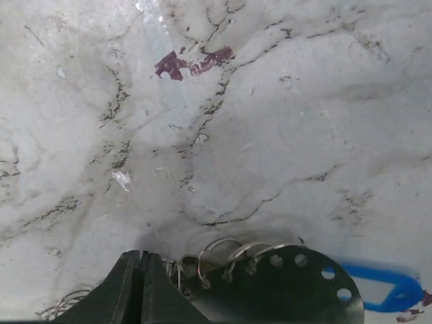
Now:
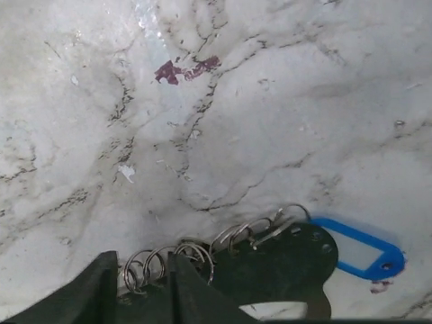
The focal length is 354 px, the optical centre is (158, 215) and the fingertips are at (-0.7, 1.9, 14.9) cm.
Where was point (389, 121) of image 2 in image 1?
out of view
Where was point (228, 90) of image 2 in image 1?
[242, 88]
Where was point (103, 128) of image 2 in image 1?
[95, 129]
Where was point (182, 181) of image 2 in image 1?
[185, 192]
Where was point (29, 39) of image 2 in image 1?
[6, 22]
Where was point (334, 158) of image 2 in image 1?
[365, 172]
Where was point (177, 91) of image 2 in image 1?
[181, 88]
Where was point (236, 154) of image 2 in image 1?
[249, 163]
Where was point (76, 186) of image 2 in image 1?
[64, 193]
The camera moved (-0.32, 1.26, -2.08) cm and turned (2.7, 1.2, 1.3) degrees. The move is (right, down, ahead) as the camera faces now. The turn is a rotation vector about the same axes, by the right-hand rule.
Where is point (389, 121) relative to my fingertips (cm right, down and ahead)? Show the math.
Same point in image 1: out of view, so can't triangulate
Depth ~ 13.5 cm
Right of the camera = (x - centre x) * depth / focal length = (389 - 158) * 13.5 / 354 = 8.8 cm
Down from the camera = (y - centre y) * depth / focal length = (121 - 215) * 13.5 / 354 = -3.6 cm
From the fingertips = (right, down, depth) - fingertips = (8.8, -3.6, 13.5) - (-0.7, 1.9, 14.9) = (9.5, -5.5, -1.4) cm
Would the fingertips close on that exact spot? no
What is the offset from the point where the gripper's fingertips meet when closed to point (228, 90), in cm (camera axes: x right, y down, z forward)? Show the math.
Same point in image 1: (242, 88)
Lens distortion: small
Corrected for the turn = (242, 88) rotated by (-2.7, -1.2, -1.3) degrees = (230, 105)
Disparity in y = 105 - 90 = 15 px
Pixels from centre = 105 - 215 = -110 px
Depth = (focal length * move down - pixels from centre * move ahead) / disparity = (354 * 1.26 - (-110) * (-2.08)) / 15 = (446.04 - 228.8) / 15 = 217.24 / 15 = 14.5 cm
Right of the camera = (x - centre x) * depth / focal length = (228 - 158) * 14.5 / 354 = 2.9 cm
Down from the camera = (y - centre y) * depth / focal length = (90 - 215) * 14.5 / 354 = -5.1 cm
From the fingertips = (right, down, depth) - fingertips = (2.9, -5.1, 14.5) - (-0.7, 1.9, 14.9) = (3.6, -7.0, -0.4) cm
Would the fingertips close on that exact spot? no
